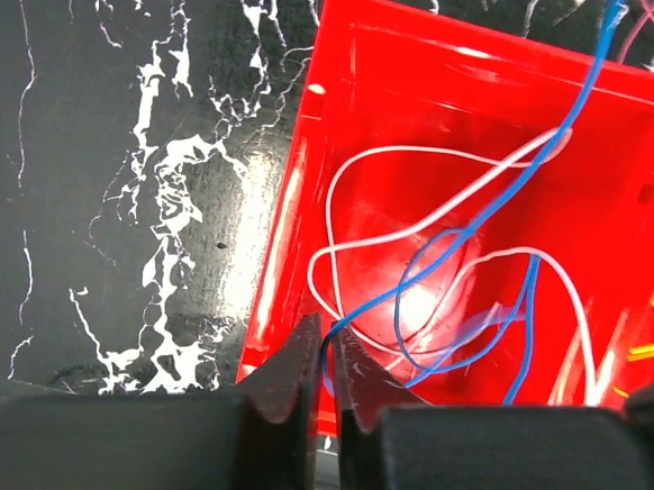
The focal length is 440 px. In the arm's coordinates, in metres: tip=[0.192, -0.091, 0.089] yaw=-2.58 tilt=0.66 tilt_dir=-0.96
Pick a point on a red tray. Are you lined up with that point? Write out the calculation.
Red tray: at (401, 75)
Where the gripper would land if lowered straight down: (335, 279)
Gap right in the picture: about 0.026 m
Gap up in the picture: about 0.091 m
Picture right, in the arm's axes = (cos(yaw), sin(yaw)) = (cos(-2.58), sin(-2.58)) = (-0.846, -0.533)
Picture up, in the arm's axes = (-sin(yaw), cos(yaw)) = (0.533, -0.846)
Move = gap right * picture right + gap up * picture up = 0.026 * (-0.846, -0.533) + 0.091 * (0.533, -0.846) = (0.027, -0.091) m
Goal = tip + move = (0.192, -0.091) + (0.027, -0.091) = (0.219, -0.182) m
Distance to move = sqrt(0.027^2 + (-0.091)^2) = 0.095 m
Lined up (within 0.02 m)? 0.095 >= 0.02, so no
